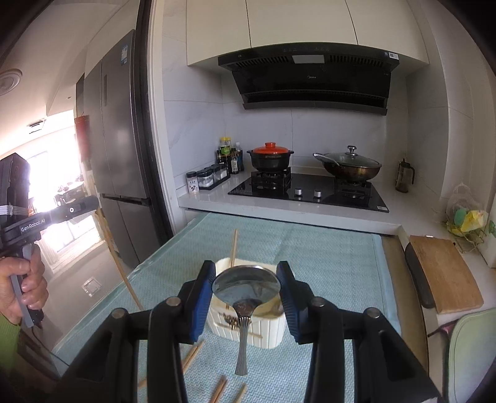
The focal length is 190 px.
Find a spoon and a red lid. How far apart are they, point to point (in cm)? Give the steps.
Spoon: at (245, 287), depth ≈ 10.5 cm
Red lid: at (271, 148), depth ≈ 93.2 cm
Gap across the image ≈ 40.1 cm
Depth gap = 93.2 - 10.5 = 82.7 cm
Total distance = √(gap across the image² + depth gap²) = √(40.1² + 82.7²) = 91.9 cm
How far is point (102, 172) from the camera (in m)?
1.131
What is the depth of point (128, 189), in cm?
103.1
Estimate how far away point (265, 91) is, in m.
0.935
